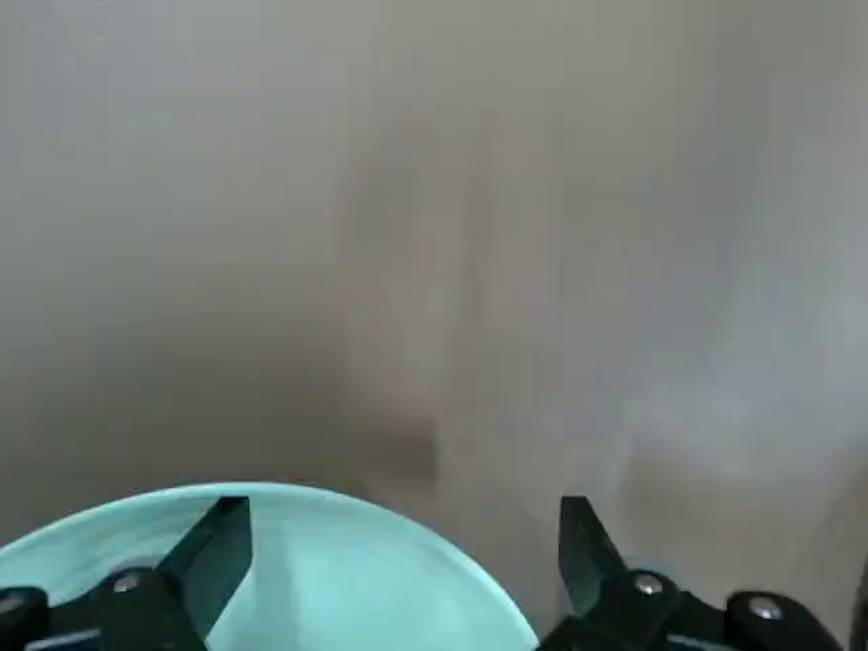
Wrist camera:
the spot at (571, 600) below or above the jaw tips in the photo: Below.
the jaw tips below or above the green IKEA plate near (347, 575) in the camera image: Above.
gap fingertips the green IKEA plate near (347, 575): 2.7 cm.
